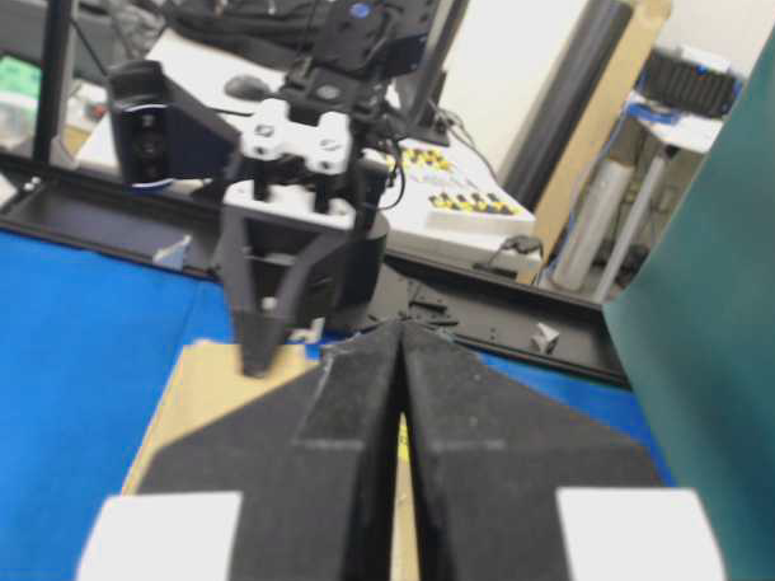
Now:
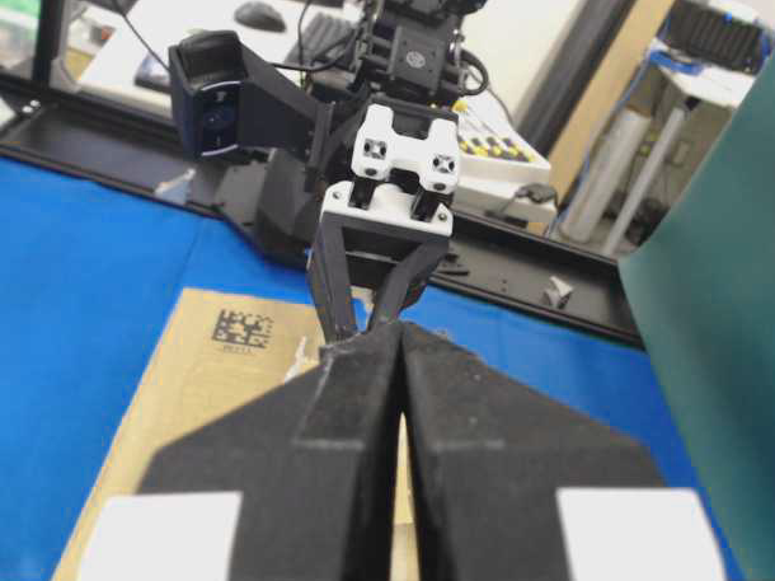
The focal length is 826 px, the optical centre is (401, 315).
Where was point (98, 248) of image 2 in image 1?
[100, 314]
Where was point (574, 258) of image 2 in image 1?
[560, 305]
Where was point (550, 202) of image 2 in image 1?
[536, 253]
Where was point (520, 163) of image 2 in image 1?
[504, 216]
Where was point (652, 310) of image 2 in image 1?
[637, 351]
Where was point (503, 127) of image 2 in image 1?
[487, 183]
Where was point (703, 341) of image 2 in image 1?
[686, 378]
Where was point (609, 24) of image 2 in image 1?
[586, 80]
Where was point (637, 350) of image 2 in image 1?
[624, 390]
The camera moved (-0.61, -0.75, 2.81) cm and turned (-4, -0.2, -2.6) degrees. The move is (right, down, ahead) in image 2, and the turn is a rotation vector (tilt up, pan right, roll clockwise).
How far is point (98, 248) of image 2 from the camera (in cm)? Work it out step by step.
In image 1: (100, 314)
Lens distortion: small
Without the rotation = (100, 314) rotated by (4, 0.2, 2.6) degrees = (104, 243)
Disparity in x = 104 - 98 = 6 px, too small to triangulate
Estimated depth ≈ 67.5 cm
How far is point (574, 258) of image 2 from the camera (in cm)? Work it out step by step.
In image 1: (560, 305)
Lens distortion: small
Without the rotation = (560, 305) rotated by (4, 0.2, 2.6) degrees = (565, 255)
Disparity in x = 565 - 574 = -9 px, too small to triangulate
Estimated depth ≈ 98.1 cm
